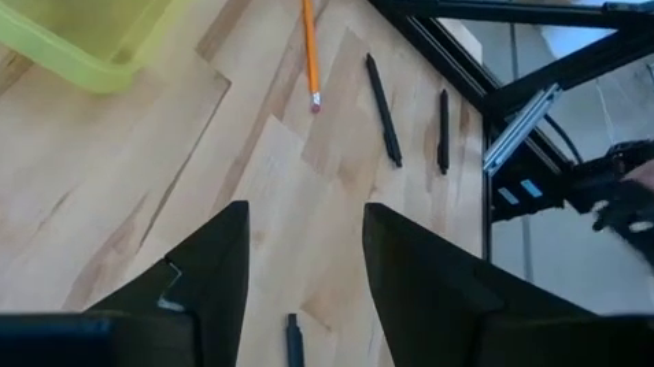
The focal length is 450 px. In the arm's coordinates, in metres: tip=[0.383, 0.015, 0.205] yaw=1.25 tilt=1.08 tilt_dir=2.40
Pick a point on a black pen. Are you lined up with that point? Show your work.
Black pen: at (392, 147)
Spot straight below the gripper: (71, 338)
Offset right in the picture ≈ 0.282 m
Offset up in the picture ≈ 0.219 m
Picture right, in the arm's axes = (cos(yaw), sin(yaw)) = (cos(1.25), sin(1.25)) = (0.315, 0.949)
Picture up, in the arm's axes = (-sin(yaw), cos(yaw)) = (-0.949, 0.315)
Move = offset right × picture right + offset up × picture up = 0.282 × (0.315, 0.949) + 0.219 × (-0.949, 0.315) = (-0.119, 0.337) m
New position = tip + move = (0.383, 0.015) + (-0.119, 0.337) = (0.264, 0.352) m
Length of the move = √((-0.119)² + 0.337²) = 0.357 m
Lined up (within 0.02 m)? 0.357 ≥ 0.02, so no
